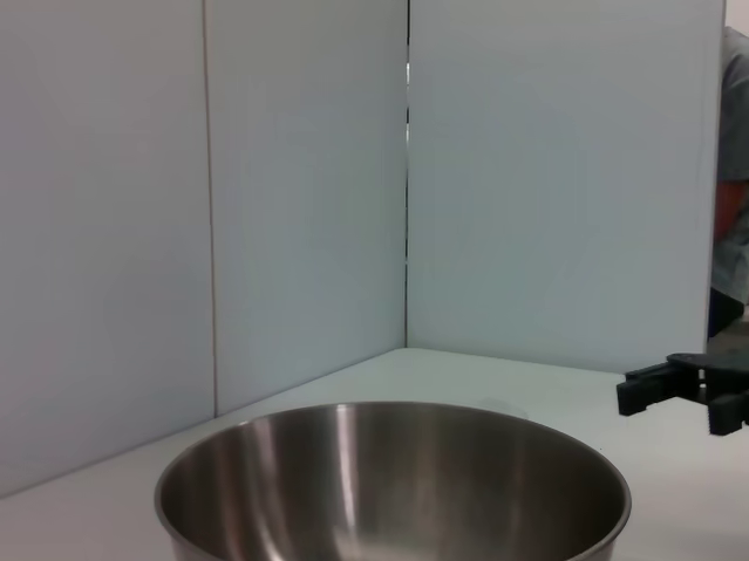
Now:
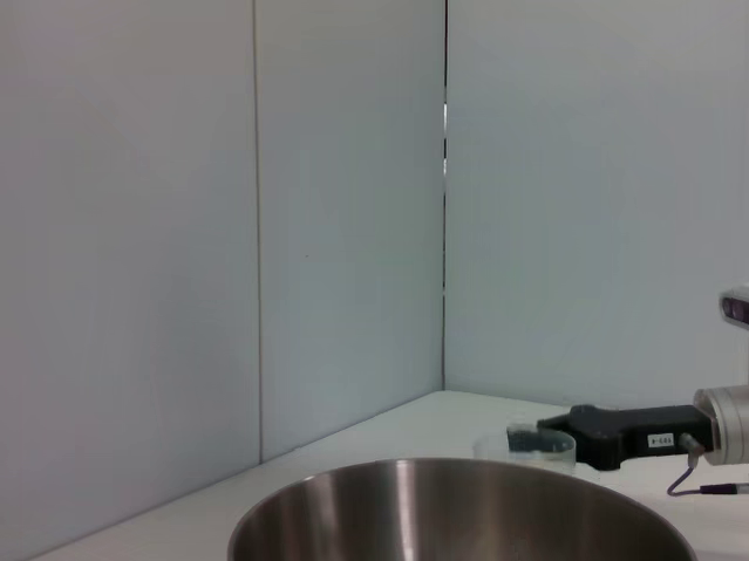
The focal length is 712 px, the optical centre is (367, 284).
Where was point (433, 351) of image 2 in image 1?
[394, 309]
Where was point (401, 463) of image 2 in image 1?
[341, 407]
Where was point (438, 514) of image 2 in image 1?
[379, 457]
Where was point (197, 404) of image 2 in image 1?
[146, 359]
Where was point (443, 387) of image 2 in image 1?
[406, 344]
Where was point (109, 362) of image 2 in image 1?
[49, 315]
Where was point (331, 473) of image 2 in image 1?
[269, 418]
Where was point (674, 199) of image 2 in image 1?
[631, 151]
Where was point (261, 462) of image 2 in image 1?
[217, 415]
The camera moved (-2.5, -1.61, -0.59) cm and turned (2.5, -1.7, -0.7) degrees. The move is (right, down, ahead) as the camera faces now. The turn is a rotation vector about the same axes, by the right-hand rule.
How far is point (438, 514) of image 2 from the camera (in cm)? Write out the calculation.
In image 1: (379, 457)
Lens distortion: small
With the camera's turn undone = (379, 457) rotated by (-2.5, 1.7, 0.7) degrees = (398, 491)
Shift in x = 398 - 438 = -40 px
Pixels from centre = 398 - 367 = 31 px
Depth = (focal length · move right - pixels from centre · move ahead) / shift = (712 · (-2.5) - 31 · (-0.59)) / (-40) = (-1780 - (-18.29)) / (-40) = -1761.71 / (-40) = 44.0 cm
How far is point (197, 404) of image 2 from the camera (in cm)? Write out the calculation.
In image 1: (146, 359)
Lens distortion: small
With the camera's turn undone = (146, 359) rotated by (-2.5, 1.7, 0.7) degrees = (167, 387)
Shift in x = 167 - 197 = -30 px
Pixels from centre = 167 - 367 = -200 px
Depth = (focal length · move right - pixels from centre · move ahead) / shift = (712 · (-2.5) - (-200) · (-0.59)) / (-30) = (-1780 - 118) / (-30) = -1898 / (-30) = 63.3 cm
